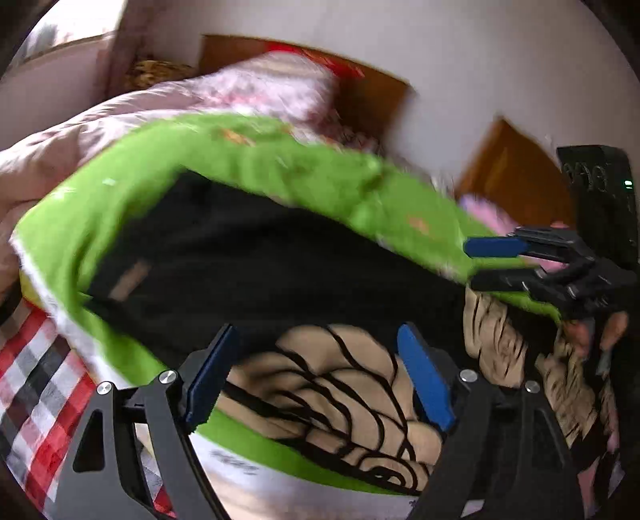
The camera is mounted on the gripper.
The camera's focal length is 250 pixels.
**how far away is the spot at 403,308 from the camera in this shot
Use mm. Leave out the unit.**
172

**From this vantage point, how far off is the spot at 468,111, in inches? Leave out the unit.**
44.7

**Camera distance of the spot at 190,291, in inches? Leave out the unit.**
5.3

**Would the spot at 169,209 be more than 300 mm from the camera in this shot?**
No.

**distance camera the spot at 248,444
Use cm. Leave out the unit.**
9.3

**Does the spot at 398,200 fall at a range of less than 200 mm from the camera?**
No.

